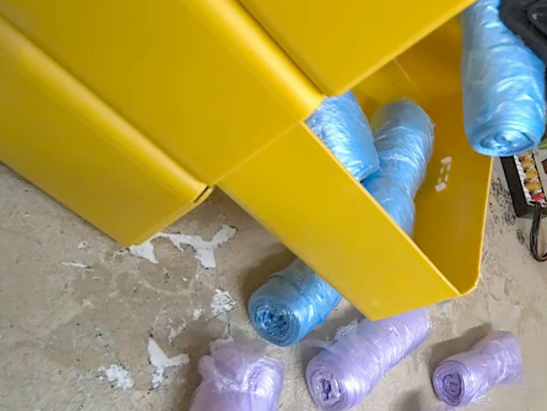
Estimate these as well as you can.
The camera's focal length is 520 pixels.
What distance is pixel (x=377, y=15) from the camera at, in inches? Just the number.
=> 6.0
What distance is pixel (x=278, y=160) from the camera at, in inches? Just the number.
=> 8.3
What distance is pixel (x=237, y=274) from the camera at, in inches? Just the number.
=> 12.7
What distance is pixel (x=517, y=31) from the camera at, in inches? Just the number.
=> 9.2
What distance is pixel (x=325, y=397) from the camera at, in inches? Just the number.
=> 12.1
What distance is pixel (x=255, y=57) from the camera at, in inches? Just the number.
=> 7.0
